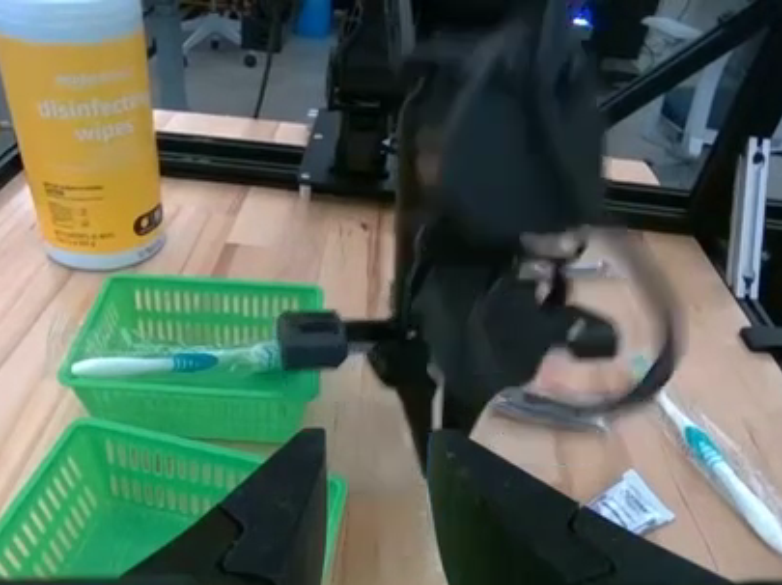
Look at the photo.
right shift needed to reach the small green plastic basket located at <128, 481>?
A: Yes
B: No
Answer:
B: No
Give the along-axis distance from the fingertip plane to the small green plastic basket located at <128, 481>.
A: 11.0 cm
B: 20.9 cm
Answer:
B: 20.9 cm
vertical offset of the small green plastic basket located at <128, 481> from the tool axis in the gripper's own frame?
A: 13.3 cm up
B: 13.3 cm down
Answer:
B: 13.3 cm down
